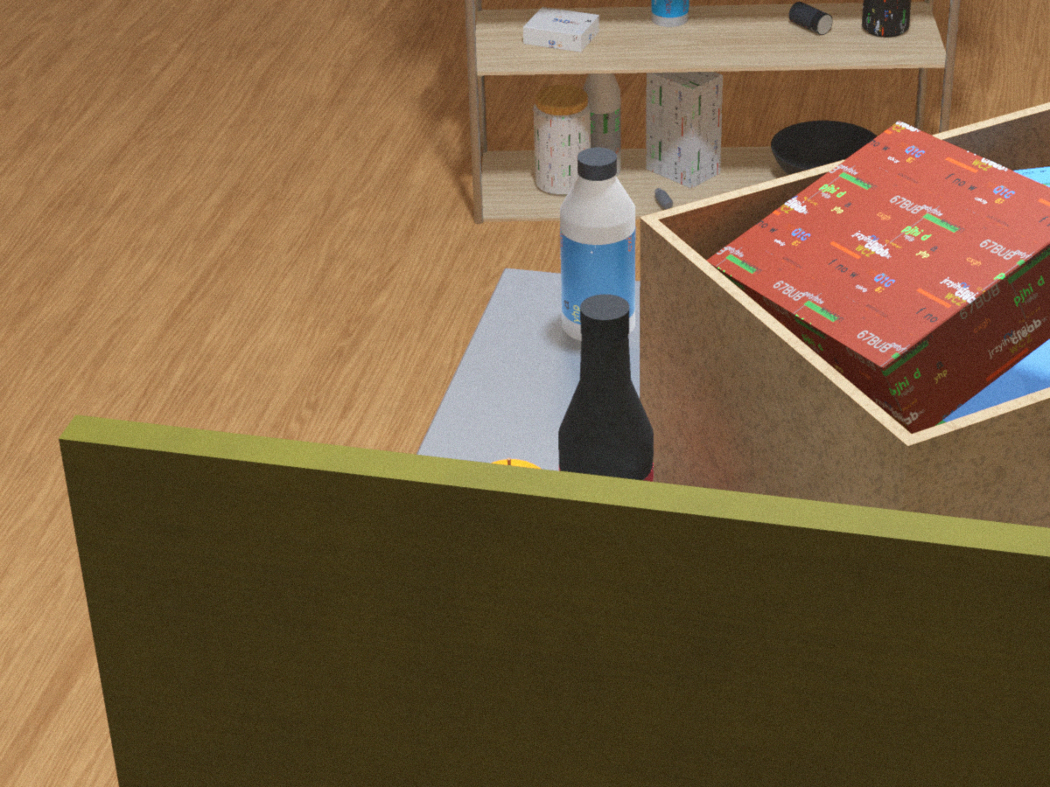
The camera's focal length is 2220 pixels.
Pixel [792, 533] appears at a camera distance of 1.0 m.
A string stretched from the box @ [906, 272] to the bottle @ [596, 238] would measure 0.4 m.
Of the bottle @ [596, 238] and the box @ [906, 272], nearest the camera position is the box.
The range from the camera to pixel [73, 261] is 3.3 m.
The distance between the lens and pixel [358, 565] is 1.0 m.
